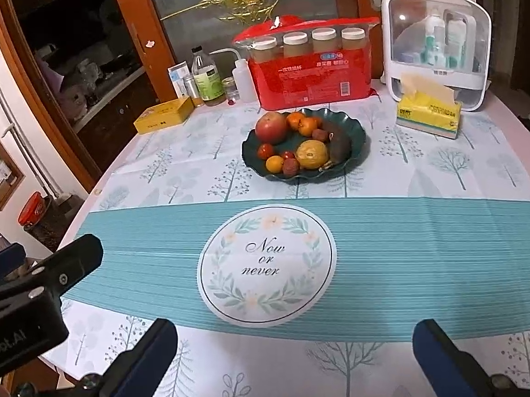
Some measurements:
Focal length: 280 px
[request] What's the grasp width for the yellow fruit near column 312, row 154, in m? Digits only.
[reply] 0.054
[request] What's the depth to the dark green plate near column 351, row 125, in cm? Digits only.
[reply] 52.8
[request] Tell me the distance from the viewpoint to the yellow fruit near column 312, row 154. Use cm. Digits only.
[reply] 44.9
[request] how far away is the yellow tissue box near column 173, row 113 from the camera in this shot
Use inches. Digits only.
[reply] 27.7
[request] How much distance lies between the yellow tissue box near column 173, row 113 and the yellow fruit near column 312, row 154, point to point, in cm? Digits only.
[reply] 51.5
